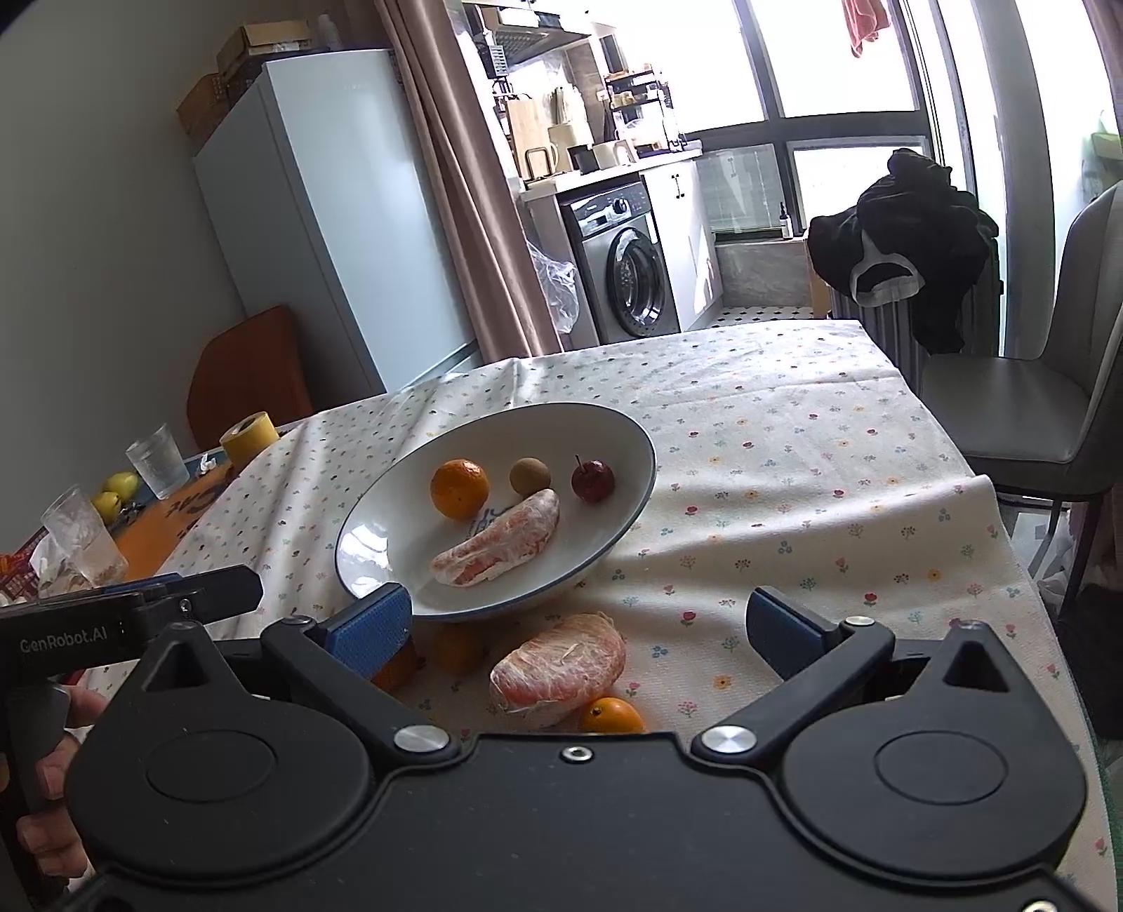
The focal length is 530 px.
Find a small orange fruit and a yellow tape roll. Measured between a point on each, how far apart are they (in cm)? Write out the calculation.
Small orange fruit: pixel (457, 489), depth ≈ 33.0 cm
Yellow tape roll: pixel (251, 435), depth ≈ 58.1 cm
Difference across the image ≈ 34.7 cm
Depth difference = 58.1 − 33.0 = 25.1 cm
Straight-line distance = √(difference across the image² + depth difference²) = √(34.7² + 25.1²) = 42.8 cm
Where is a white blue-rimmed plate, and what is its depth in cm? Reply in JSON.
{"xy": [395, 530], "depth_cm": 33.7}
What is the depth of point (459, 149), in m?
1.12
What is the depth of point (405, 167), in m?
1.07
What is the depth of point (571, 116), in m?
2.20
